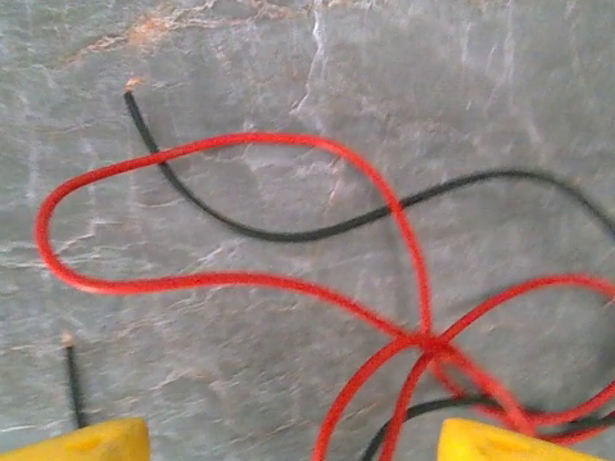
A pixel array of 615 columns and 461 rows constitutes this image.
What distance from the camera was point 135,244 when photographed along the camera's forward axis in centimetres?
17.4

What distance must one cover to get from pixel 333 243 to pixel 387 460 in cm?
7.4

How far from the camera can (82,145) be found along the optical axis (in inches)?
6.98

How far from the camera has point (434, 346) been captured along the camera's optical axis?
0.170 metres

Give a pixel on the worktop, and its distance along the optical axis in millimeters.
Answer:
(456, 54), 185 millimeters

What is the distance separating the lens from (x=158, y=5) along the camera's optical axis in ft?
0.605

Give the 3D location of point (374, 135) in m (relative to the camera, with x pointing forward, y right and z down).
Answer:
(0.181, 0.024, -0.034)

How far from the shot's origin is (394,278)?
0.573 ft

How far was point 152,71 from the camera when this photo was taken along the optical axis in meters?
0.181

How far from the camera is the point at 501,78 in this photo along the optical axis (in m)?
0.184

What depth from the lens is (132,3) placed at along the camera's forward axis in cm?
18.4

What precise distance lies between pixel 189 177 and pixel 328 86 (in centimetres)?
5.9

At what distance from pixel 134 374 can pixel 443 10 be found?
0.170m

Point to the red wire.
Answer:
(200, 281)

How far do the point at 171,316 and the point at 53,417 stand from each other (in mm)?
53

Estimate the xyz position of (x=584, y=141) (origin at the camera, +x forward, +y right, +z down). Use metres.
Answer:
(0.182, 0.099, -0.031)
